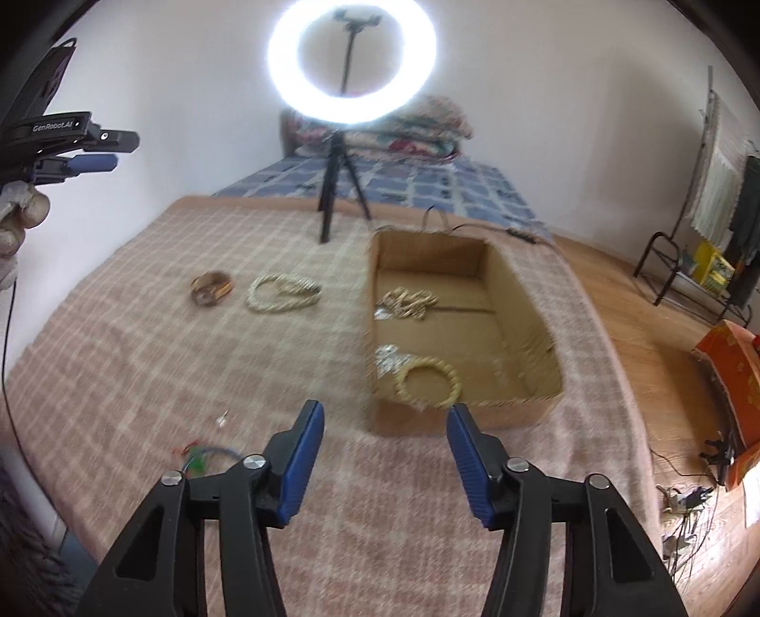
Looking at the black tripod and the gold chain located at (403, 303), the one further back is the black tripod.
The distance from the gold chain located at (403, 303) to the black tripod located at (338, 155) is 30.1 cm.
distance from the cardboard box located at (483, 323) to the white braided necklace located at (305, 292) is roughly 23.0 cm
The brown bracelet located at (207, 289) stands 1.7 cm high.
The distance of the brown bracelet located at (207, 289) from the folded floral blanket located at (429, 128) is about 104.9 cm.
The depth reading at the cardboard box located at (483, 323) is 34.6 cm.
